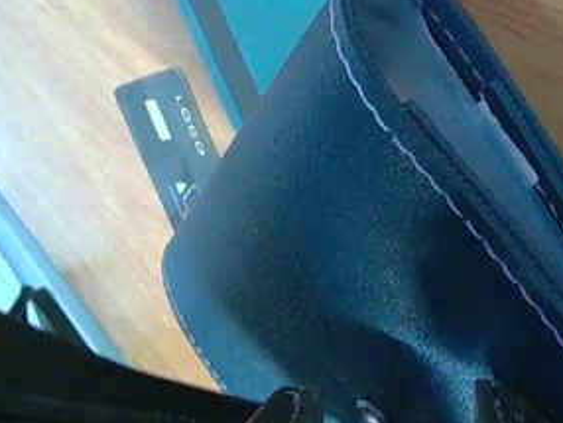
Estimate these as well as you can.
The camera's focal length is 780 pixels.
Answer this for the image: point [390, 124] closer to the camera than point [138, 235]? Write 1 for yes and 0 for no. 1
Tell me the distance from the camera to point [369, 262]. Give it in inches. 3.8 inches.
In this image, which is closer: point [506, 2] or point [298, 264]? Point [506, 2].
Which is the far one, point [203, 394] or point [233, 374]? Point [233, 374].
